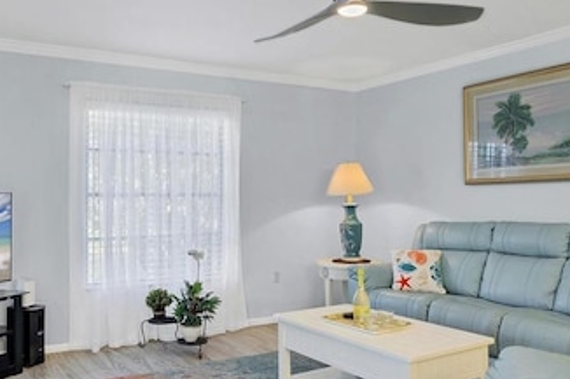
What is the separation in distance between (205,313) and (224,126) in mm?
1712

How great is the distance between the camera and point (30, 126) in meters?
4.14

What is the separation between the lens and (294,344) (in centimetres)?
336

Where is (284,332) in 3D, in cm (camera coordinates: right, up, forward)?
(-2, -88, 342)

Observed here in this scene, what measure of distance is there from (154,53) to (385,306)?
2755mm

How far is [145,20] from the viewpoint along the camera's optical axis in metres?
3.65

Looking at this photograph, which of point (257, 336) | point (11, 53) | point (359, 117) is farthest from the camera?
point (359, 117)

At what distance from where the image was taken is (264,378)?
3.75m

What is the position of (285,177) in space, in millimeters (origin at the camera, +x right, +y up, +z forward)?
(-13, 126, 5602)

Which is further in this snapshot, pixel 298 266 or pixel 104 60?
pixel 298 266

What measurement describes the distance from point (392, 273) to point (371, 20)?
6.61 feet

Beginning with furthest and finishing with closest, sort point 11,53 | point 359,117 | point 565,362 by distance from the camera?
1. point 359,117
2. point 11,53
3. point 565,362

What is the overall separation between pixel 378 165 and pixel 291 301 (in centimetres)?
167

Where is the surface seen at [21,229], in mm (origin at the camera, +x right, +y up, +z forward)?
(-2044, -312, 4074)

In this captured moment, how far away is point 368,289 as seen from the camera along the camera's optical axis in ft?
14.8

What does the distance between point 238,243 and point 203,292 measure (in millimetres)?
554

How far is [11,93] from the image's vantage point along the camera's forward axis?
4.06 meters

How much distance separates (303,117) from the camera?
18.8 ft

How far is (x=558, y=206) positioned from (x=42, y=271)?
4.00m

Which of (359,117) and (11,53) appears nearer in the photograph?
(11,53)

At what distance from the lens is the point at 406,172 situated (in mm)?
5548

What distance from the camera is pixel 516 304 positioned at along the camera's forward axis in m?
4.11
